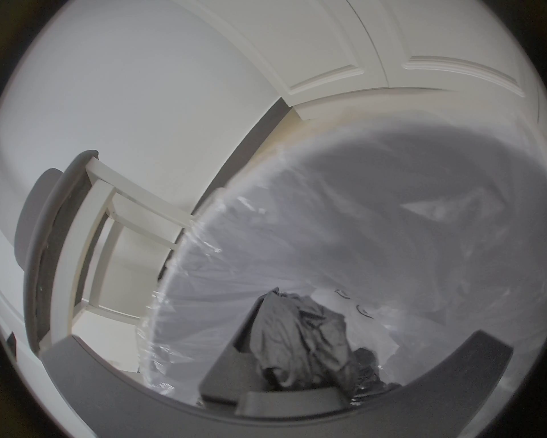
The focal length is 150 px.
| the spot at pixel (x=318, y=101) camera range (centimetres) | 41.9 |
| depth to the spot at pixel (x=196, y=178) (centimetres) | 62.4 |
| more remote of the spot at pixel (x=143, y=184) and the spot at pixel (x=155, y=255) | spot at pixel (x=155, y=255) |
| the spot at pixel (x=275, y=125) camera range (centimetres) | 72.6 |
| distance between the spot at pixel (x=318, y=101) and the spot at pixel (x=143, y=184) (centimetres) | 77.0 |
